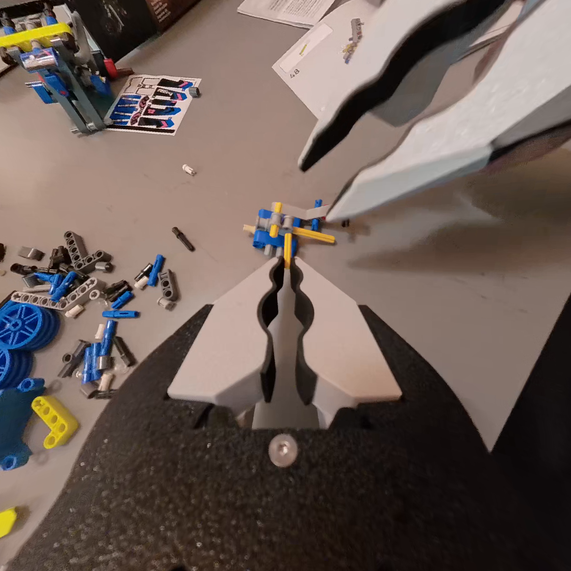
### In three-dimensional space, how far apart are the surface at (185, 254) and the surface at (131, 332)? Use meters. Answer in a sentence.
distance from the surface at (185, 254) to the surface at (131, 332) is roughly 0.066 meters

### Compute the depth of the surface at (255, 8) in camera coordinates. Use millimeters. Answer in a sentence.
The surface at (255, 8) is at a depth of 277 millimeters.

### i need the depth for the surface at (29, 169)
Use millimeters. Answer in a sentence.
In this image, the depth of the surface at (29, 169) is roughly 228 millimeters.

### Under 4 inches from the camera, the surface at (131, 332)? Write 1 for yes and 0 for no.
0

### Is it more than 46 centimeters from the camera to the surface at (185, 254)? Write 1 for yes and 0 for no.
0

